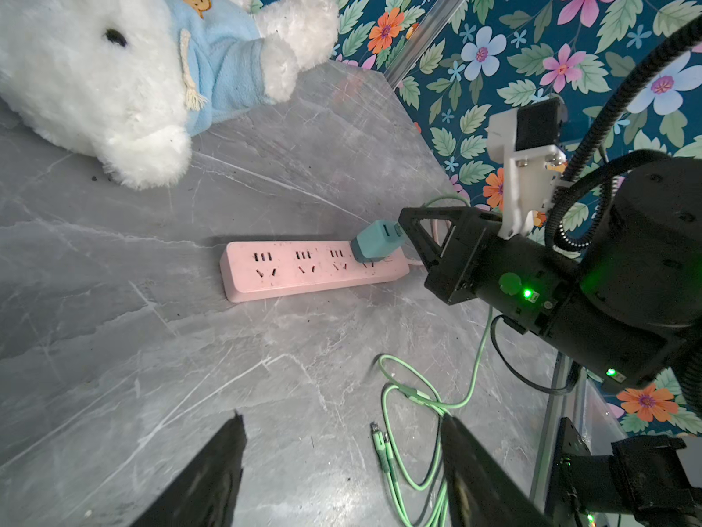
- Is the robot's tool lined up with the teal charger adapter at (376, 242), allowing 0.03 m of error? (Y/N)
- N
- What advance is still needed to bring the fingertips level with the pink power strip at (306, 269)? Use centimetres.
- Around 18.8 cm to go.
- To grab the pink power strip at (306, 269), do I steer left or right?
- That's left.
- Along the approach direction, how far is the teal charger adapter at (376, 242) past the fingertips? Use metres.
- I'd say 0.219 m.
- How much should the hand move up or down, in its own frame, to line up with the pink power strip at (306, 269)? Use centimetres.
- The up/down offset of the pink power strip at (306, 269) from the tool axis, in the gripper's frame, is 4.3 cm down.
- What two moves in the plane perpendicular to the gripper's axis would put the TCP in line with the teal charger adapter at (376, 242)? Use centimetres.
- Shift 2.9 cm to the right and 3.0 cm down.
